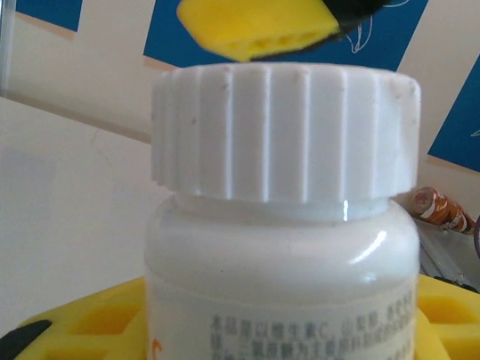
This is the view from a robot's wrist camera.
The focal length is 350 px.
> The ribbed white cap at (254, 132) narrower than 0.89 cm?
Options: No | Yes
No
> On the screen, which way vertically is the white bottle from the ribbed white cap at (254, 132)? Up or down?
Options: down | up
down
